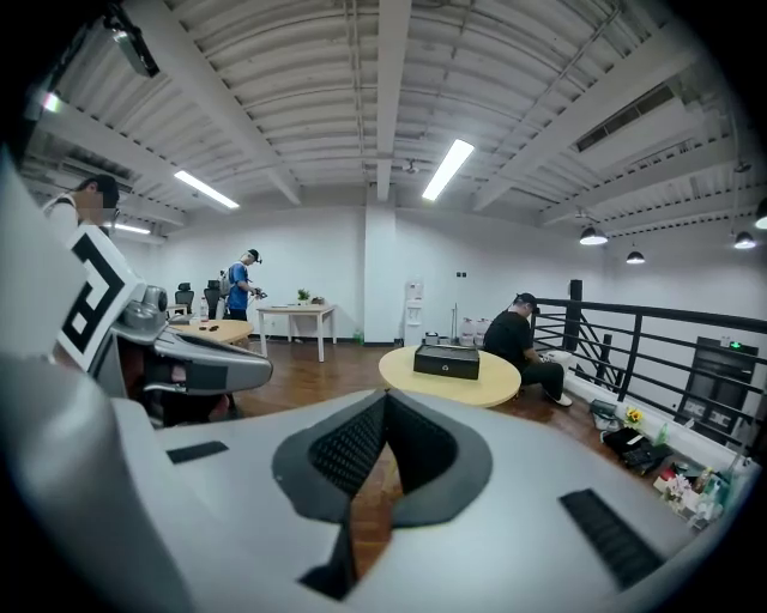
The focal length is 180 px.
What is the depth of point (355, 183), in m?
2.94
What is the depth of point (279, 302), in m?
3.24
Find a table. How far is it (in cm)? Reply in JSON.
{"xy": [402, 374], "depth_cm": 65.1}
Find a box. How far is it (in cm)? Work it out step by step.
Position in the image: (448, 360)
Edge pixels: (413, 358), (478, 364)
Size in the image = √((478 - 413)² + (364 - 358)²) = 65 px
True size ≈ 23.7 cm
Depth = focal length × true size / size in the image = 180 × 23.7 / 65 = 65.6 cm
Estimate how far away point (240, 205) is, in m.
2.99
